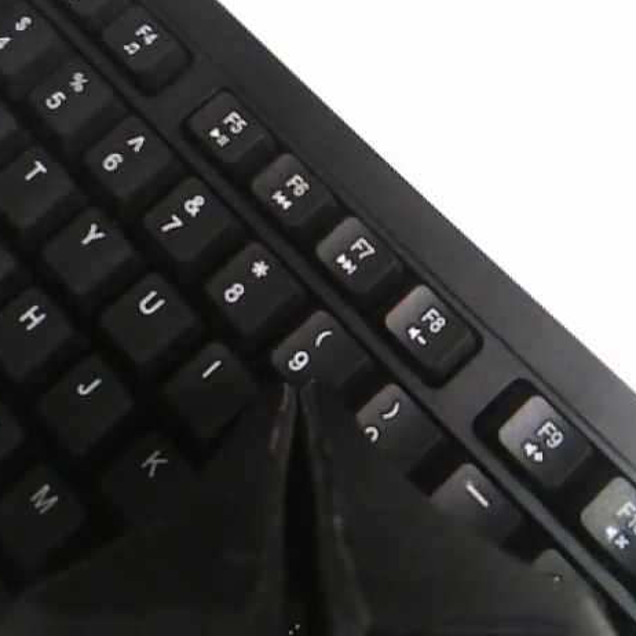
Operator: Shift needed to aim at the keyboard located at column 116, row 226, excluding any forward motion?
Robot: left by 3.7 centimeters, up by 3.5 centimeters
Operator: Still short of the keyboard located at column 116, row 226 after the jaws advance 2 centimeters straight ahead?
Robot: yes
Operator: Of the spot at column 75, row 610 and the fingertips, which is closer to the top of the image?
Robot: the fingertips
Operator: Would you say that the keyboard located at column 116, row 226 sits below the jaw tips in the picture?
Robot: no
